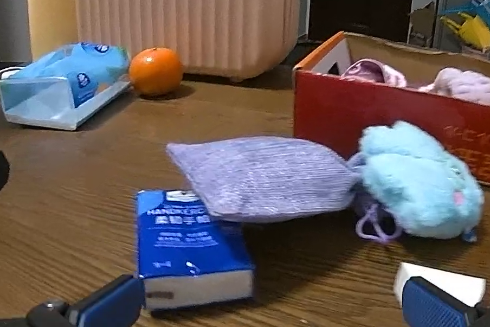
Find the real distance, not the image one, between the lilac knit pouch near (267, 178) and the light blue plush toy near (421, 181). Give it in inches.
Estimated: 3.5 inches.
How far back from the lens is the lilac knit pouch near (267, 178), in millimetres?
It's 191 millimetres away.
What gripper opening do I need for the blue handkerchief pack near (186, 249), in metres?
0.052 metres
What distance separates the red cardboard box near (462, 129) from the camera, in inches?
I'd estimate 10.9 inches.
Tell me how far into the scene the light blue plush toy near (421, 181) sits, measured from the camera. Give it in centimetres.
I'd say 21.5 centimetres.
